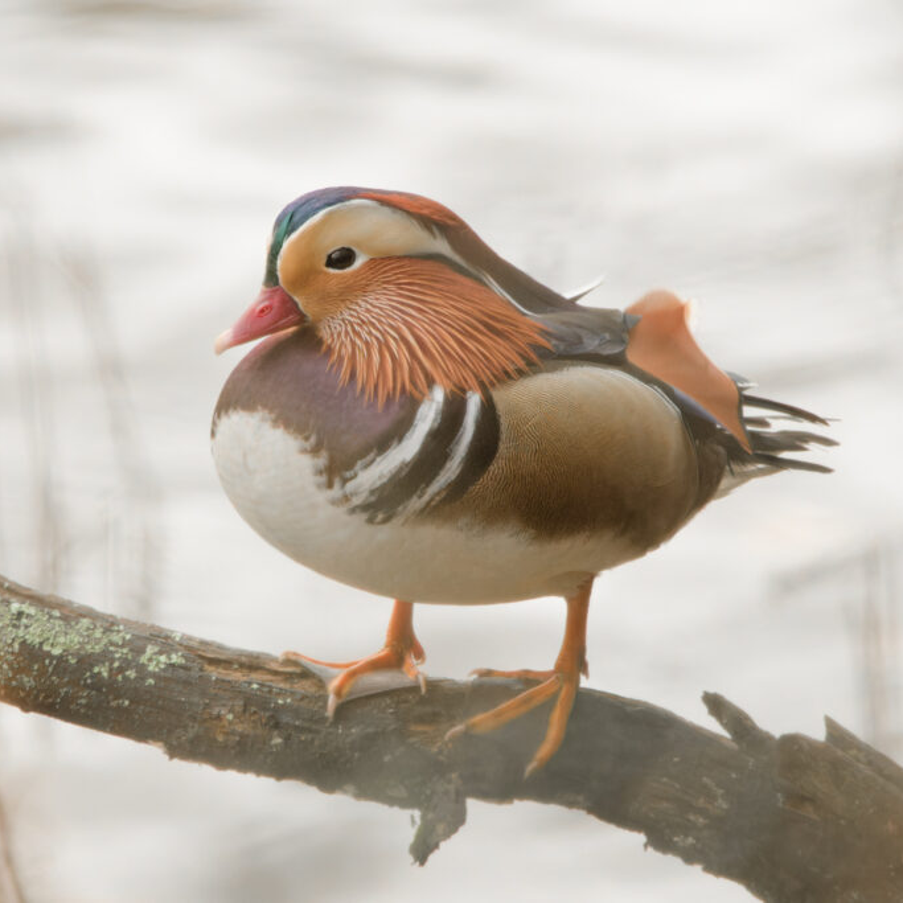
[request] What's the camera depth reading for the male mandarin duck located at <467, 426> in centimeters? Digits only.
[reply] 74.4
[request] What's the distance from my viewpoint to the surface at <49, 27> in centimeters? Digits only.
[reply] 107.7
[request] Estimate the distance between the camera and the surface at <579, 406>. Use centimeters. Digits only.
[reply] 76.2
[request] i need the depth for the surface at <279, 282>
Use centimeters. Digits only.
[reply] 76.2
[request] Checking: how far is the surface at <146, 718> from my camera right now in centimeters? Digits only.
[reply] 84.3
